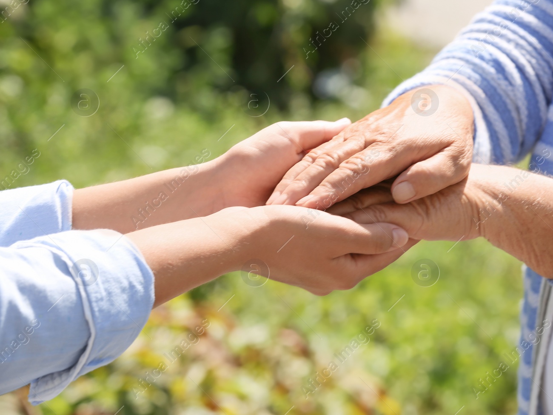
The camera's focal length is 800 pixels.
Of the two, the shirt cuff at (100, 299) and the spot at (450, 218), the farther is the spot at (450, 218).
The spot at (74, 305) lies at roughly 519 millimeters from the camera.
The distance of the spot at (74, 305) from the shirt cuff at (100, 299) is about 17 millimeters.
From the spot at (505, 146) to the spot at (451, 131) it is 67 millimeters.
